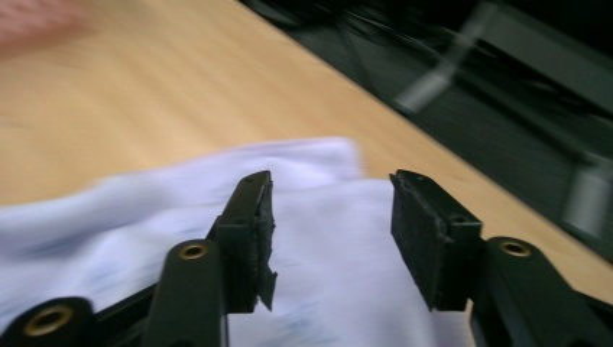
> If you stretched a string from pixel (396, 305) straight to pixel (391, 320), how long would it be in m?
0.010 m
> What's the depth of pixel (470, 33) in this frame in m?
1.301 m
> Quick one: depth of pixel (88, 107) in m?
0.234 m
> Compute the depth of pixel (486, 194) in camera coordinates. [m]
0.269 m
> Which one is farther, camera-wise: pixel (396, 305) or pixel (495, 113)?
Pixel (495, 113)
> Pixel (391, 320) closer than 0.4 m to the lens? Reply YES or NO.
YES
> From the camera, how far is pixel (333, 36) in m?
1.539 m
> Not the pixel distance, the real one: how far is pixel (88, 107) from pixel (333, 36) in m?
1.475 m
